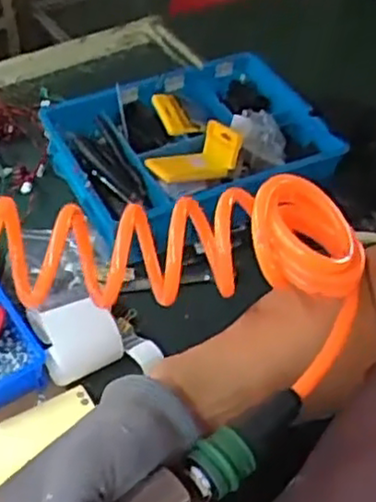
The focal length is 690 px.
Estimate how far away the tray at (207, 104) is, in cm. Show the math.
Endpoints: (70, 191), (321, 120)
Physical span ≈ 37.5 cm
Span in pixels = √((321 - 70)² + (191 - 120)²) = 261 px
Distance from the camera = focal length × physical span / span in pixels = 690 × 37.5 / 261 = 99.1 cm
